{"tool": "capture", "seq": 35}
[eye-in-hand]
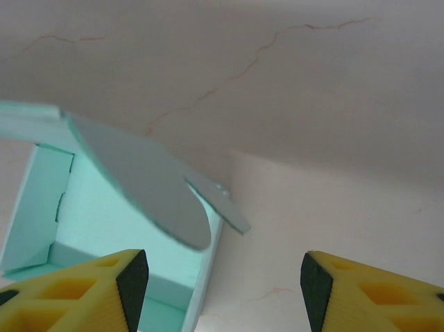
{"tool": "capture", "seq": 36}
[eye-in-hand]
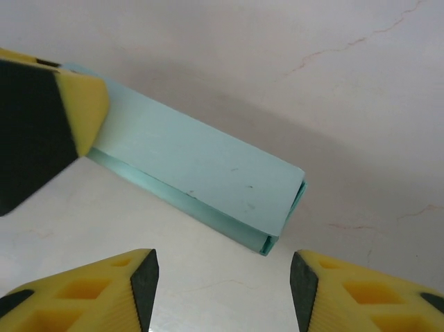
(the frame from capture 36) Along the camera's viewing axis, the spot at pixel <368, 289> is 7.0cm out.
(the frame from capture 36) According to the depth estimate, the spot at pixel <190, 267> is 21.9cm from the camera.
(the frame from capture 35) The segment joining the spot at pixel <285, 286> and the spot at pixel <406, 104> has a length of 16.3cm.
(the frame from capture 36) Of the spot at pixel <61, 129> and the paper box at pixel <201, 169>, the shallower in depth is the spot at pixel <61, 129>.
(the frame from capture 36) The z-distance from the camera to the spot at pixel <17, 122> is 9.3cm.
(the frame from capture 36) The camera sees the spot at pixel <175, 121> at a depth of 13.8cm.
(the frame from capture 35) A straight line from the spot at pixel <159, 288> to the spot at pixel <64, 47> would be 24.4cm long.
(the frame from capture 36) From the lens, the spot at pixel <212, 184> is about 12.5cm away.
